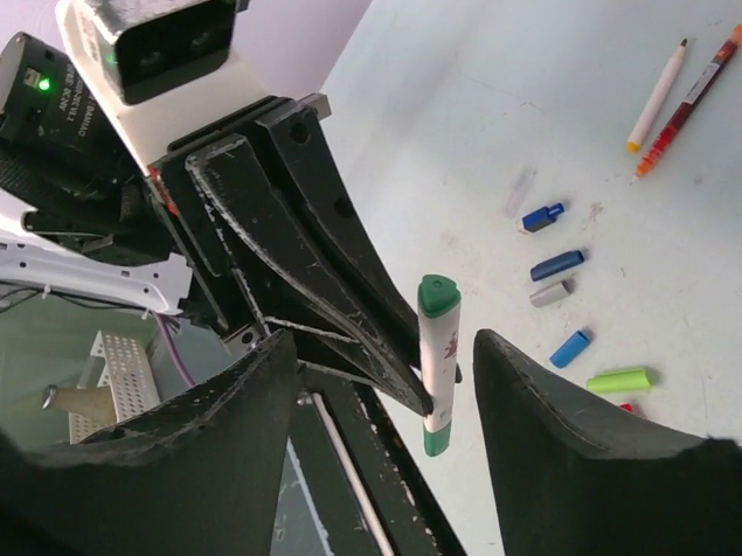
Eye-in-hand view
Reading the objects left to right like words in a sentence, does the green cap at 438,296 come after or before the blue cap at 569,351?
before
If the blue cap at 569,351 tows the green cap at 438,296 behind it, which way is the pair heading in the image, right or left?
right
